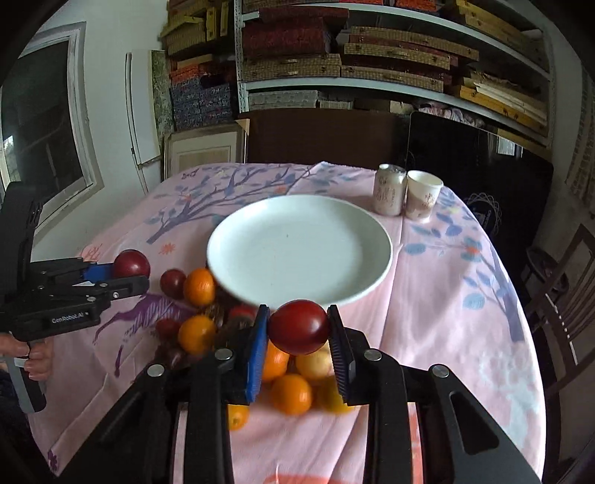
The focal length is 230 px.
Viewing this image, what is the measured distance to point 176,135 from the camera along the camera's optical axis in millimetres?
1227

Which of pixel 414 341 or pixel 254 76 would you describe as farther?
pixel 254 76

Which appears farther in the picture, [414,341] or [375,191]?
[375,191]

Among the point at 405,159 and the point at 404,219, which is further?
the point at 405,159

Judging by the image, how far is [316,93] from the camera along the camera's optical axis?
1017 millimetres

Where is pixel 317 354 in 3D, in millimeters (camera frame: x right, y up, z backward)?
(16, -86, -182)

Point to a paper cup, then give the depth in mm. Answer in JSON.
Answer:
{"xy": [424, 194], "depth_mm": 362}

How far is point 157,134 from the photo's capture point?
4.031ft

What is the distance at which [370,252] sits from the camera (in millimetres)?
320

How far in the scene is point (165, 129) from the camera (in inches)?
50.15

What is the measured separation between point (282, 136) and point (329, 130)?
0.267 meters

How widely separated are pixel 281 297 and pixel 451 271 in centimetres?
24.9

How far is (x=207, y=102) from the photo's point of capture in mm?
1182

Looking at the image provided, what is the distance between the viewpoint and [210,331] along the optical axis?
0.650ft

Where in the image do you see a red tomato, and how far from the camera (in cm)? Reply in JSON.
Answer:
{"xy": [298, 327], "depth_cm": 10.6}

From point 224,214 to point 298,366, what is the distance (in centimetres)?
34.8

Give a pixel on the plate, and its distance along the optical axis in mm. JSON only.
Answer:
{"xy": [297, 253], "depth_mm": 335}

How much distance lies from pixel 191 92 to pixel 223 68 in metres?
0.323

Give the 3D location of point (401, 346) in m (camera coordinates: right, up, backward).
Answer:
(0.109, -0.099, -0.213)

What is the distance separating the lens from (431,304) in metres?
0.250
